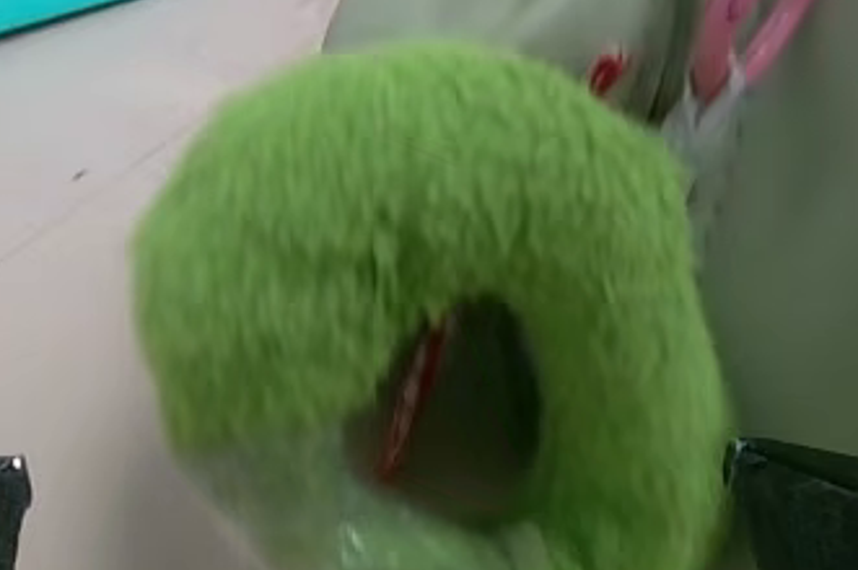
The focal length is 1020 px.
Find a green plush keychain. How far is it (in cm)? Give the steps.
Position in the image: (384, 187)
Edge pixels: (166, 427), (705, 322)
Apparent size = sqrt((705 - 166)**2 + (427 - 322)**2) = 549 px
True size ~ 5.1 cm
Depth = focal length * true size / apparent size = 1020 * 5.1 / 549 = 9.5 cm
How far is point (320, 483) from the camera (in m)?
0.10
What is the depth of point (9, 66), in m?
0.45
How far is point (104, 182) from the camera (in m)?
0.37
